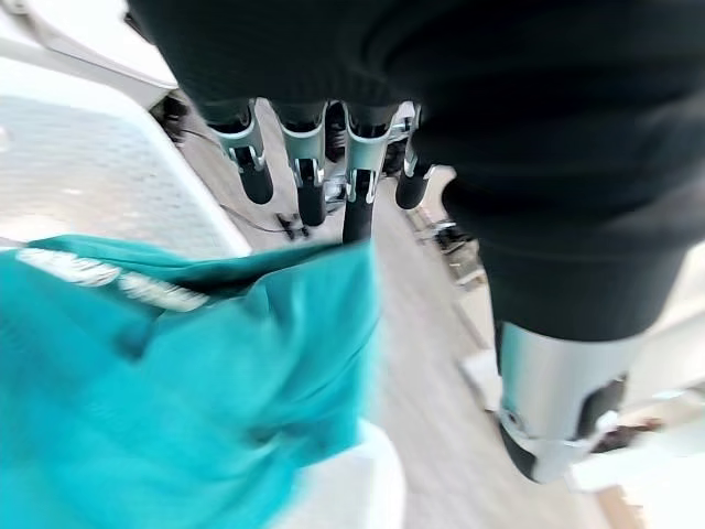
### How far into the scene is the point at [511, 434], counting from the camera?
Maybe 11.4 cm.

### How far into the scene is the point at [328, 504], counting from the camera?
Maybe 25.9 cm.

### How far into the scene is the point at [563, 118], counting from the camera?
Maybe 4.8 cm.

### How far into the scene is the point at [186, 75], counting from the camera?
Maybe 7.8 cm.

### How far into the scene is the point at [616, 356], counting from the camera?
Maybe 7.9 cm.

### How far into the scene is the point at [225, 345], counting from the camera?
Maybe 12.2 cm.

